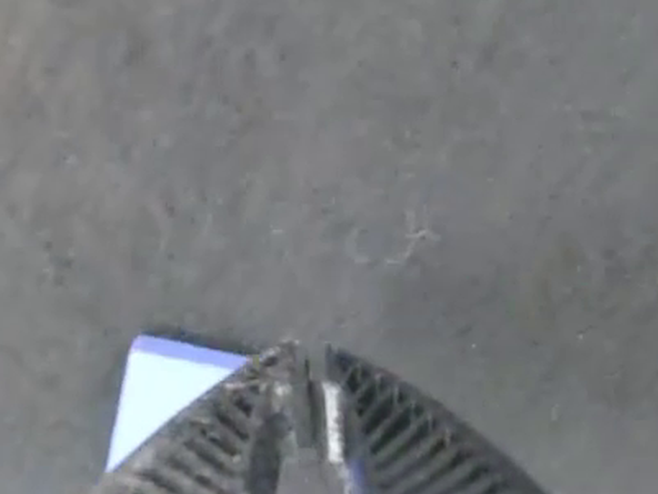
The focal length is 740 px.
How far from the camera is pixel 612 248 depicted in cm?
14.5

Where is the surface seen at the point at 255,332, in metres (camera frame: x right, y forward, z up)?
(-0.015, 0.148, -0.017)

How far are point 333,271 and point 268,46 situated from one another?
1.70 inches

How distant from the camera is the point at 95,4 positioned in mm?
128

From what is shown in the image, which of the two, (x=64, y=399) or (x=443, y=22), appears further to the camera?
(x=64, y=399)

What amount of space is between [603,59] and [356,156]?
48 millimetres

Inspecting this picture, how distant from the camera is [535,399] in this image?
6.11 inches

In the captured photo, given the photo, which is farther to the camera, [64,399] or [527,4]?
[64,399]

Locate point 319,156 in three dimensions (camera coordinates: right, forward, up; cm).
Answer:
(-0.2, 13.7, 1.7)

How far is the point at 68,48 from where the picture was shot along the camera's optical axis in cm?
13.0

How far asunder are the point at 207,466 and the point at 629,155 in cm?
9.6

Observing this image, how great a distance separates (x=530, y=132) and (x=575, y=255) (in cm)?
2.7

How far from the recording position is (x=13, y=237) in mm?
140

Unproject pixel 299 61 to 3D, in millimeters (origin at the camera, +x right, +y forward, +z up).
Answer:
(-5, 132, 32)

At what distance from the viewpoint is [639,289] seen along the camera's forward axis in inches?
5.83

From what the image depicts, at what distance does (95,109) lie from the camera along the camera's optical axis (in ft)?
0.438

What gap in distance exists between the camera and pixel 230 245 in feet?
0.466

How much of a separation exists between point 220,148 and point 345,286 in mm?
35

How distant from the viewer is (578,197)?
14.2 centimetres
